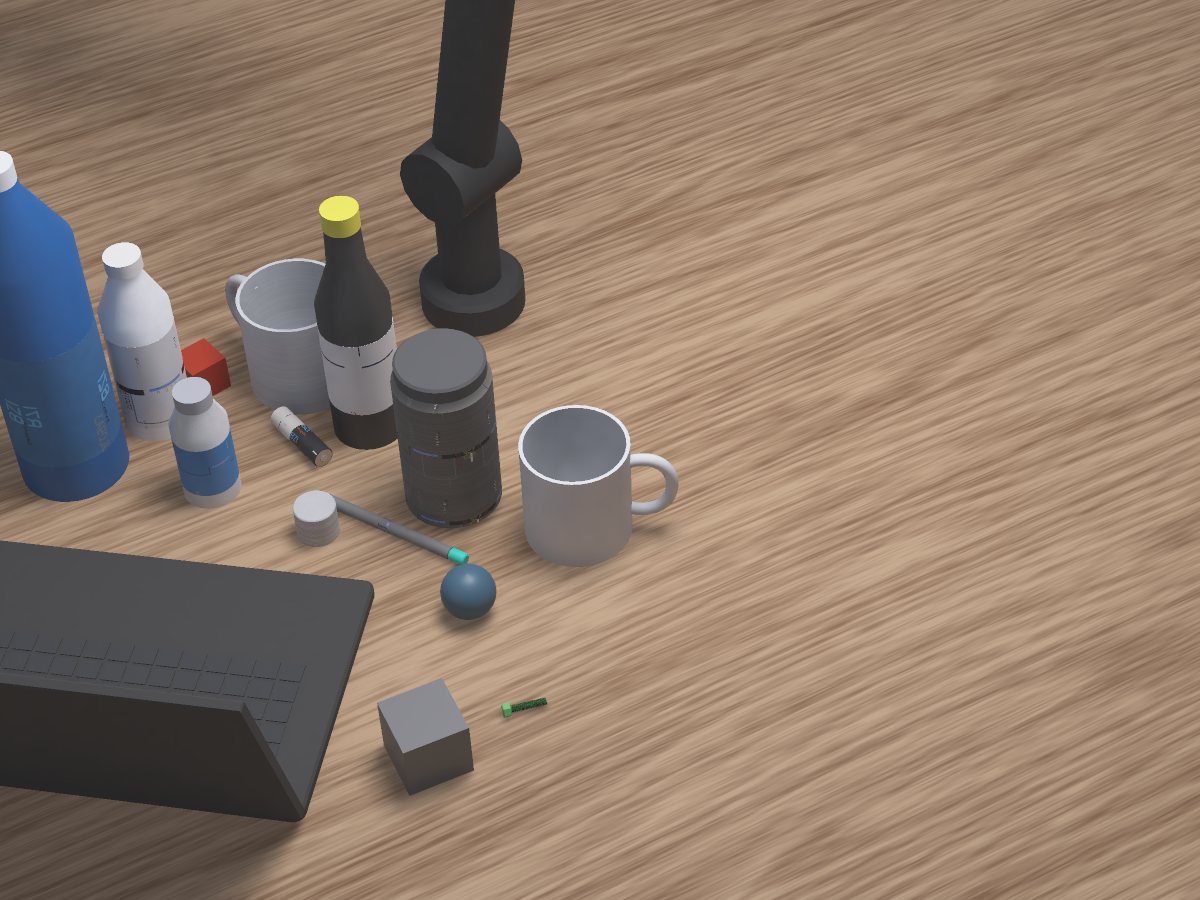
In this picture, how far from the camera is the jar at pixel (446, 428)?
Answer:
5.5 feet
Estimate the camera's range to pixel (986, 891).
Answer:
5.0 feet
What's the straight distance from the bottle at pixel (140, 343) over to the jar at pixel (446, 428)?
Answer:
0.9 feet
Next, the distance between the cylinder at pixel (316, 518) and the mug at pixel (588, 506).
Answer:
0.7 feet
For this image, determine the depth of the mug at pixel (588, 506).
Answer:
5.6 feet
